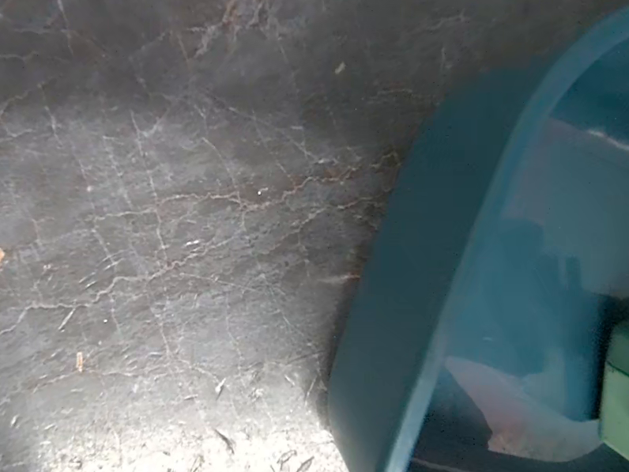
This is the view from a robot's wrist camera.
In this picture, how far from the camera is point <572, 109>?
20.1 centimetres
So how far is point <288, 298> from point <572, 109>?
11.5 centimetres
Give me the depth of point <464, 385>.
20.9 centimetres
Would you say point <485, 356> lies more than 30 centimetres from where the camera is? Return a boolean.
false
